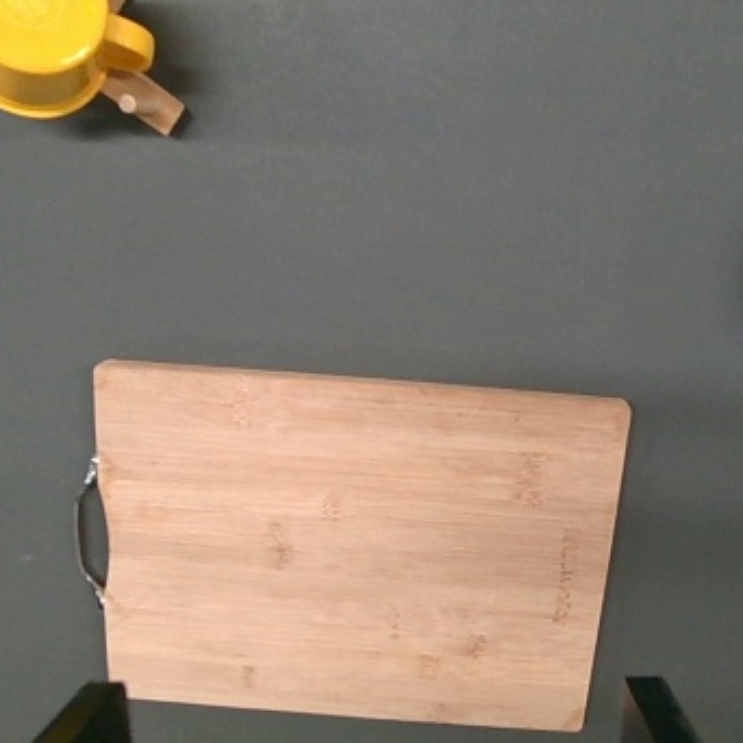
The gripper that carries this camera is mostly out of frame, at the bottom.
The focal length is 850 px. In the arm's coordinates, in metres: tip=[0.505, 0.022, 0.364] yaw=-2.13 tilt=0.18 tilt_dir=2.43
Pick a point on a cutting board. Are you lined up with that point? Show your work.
Cutting board: pixel (335, 546)
Where the gripper would land: (431, 358)
Gap right in the image ~ -0.063 m
Gap up in the image ~ -0.121 m
Image right, in the arm's axes = (cos(yaw), sin(yaw)) = (cos(-2.13), sin(-2.13)) = (-0.531, -0.848)
Image up, in the arm's axes = (-sin(yaw), cos(yaw)) = (0.848, -0.531)
Move = gap right * image right + gap up * image up = -0.063 * (-0.531, -0.848) + (-0.121) * (0.848, -0.531) = (-0.069, 0.118) m
New position = tip + move = (0.505, 0.022) + (-0.069, 0.118) = (0.436, 0.140) m
Length of the move = sqrt((-0.069)**2 + 0.118**2) = 0.137 m
Lined up (within 0.02 m)? 0.137 >= 0.02, so no
